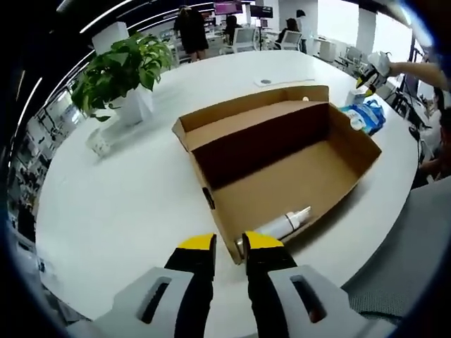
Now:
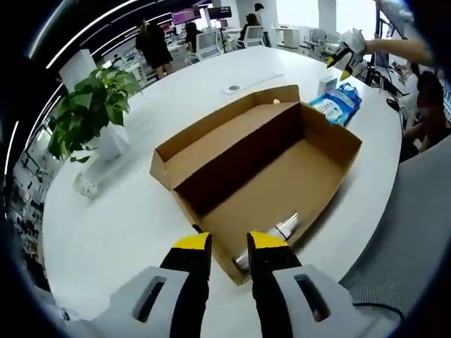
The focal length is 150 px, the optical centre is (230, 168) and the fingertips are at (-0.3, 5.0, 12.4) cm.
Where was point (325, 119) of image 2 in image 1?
[350, 124]
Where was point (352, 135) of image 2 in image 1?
[374, 143]
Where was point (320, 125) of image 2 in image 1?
[344, 128]
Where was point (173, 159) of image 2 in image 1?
[194, 131]
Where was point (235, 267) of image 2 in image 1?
[236, 248]
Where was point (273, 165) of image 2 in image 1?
[291, 158]
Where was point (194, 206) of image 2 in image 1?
[207, 177]
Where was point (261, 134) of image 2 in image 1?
[287, 122]
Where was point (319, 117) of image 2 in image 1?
[344, 119]
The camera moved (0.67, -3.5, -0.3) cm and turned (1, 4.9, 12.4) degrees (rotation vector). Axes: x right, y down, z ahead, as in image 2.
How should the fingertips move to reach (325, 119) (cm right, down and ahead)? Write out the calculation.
Same point in image 1: (350, 124)
Lens distortion: too large to triangulate
Depth ≈ 23.2 cm
Right of the camera ≈ 18.3 cm
Down from the camera ≈ -9.3 cm
From the fingertips = (right, down, depth) − fingertips = (18.3, -9.3, 23.2) − (-0.3, 5.0, 12.4) = (18.6, -14.3, 10.8) cm
Between the fingers? no
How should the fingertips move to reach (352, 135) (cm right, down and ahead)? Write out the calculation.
Same point in image 1: (374, 143)
Lens distortion: too large to triangulate
Depth ≈ 19.6 cm
Right of the camera ≈ 21.9 cm
Down from the camera ≈ -5.9 cm
From the fingertips = (right, down, depth) − fingertips = (21.9, -5.9, 19.6) − (-0.3, 5.0, 12.4) = (22.2, -10.9, 7.2) cm
Between the fingers? no
